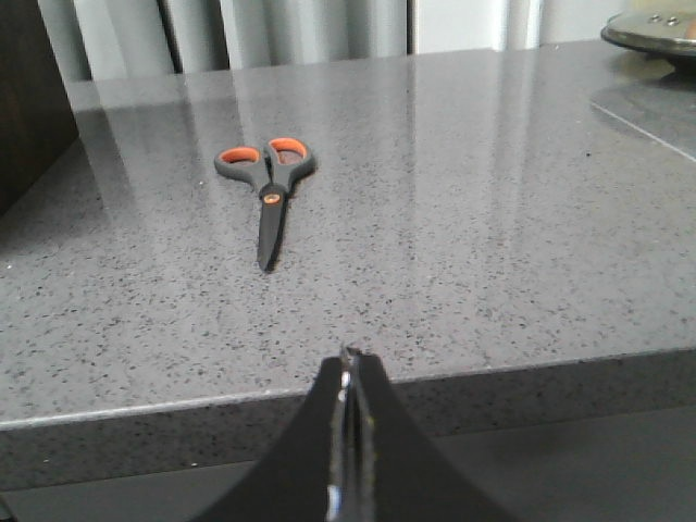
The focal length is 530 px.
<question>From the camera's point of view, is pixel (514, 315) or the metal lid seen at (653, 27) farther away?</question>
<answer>The metal lid seen at (653, 27).</answer>
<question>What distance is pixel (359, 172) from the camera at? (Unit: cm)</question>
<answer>Estimated at 42.3 centimetres.</answer>
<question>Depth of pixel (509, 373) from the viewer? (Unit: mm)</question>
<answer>That's 233 millimetres.</answer>
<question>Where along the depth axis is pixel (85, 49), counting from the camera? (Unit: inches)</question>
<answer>29.7 inches.</answer>
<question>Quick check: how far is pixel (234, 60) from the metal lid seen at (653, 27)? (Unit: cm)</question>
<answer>Close to 53.0 centimetres.</answer>
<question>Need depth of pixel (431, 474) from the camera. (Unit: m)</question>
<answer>Depth: 0.071 metres.</answer>
